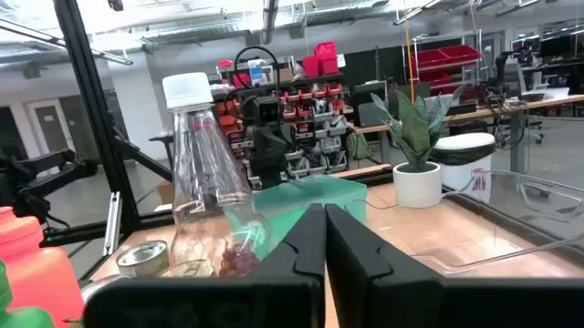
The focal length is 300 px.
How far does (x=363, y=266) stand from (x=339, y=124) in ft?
7.614

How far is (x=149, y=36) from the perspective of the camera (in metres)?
4.411

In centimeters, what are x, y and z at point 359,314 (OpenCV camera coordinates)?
(1.4, 3.3, 6.5)

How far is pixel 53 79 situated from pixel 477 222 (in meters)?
5.384

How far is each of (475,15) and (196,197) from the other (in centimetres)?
565.1

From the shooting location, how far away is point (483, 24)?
177.23 inches

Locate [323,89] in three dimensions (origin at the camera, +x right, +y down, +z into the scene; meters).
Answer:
(0.226, -0.588, 2.267)

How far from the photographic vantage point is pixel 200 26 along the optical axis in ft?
14.190

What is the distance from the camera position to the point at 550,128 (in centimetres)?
388.4

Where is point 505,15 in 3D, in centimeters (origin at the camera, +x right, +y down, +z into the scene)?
(320.3, -229.1, 442.3)

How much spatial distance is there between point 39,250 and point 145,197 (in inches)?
140.24

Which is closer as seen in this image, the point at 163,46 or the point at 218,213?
the point at 218,213

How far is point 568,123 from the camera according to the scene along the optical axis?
373.0 centimetres

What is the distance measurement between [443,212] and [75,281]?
586 mm

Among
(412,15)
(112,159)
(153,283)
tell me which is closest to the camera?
(153,283)

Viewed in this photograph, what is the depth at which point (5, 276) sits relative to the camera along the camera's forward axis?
208 mm

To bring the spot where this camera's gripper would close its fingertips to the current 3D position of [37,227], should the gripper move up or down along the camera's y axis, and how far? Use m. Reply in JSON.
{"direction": "down", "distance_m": 0.048}

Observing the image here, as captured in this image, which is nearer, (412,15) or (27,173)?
(27,173)

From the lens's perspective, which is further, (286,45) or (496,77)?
(286,45)

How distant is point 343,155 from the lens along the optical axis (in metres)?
2.409

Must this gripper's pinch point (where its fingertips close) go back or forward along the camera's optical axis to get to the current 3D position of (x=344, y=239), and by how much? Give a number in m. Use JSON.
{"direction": "back", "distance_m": 0.033}

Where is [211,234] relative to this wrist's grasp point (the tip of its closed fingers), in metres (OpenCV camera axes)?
(-0.067, 0.028, 0.092)

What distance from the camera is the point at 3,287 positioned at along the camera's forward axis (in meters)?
0.203

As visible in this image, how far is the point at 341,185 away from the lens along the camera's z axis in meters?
0.664

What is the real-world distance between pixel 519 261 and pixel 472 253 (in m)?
0.055

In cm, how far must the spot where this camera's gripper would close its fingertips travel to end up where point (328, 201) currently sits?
45.2

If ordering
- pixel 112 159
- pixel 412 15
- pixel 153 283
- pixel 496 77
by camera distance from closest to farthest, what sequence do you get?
pixel 153 283 → pixel 112 159 → pixel 496 77 → pixel 412 15
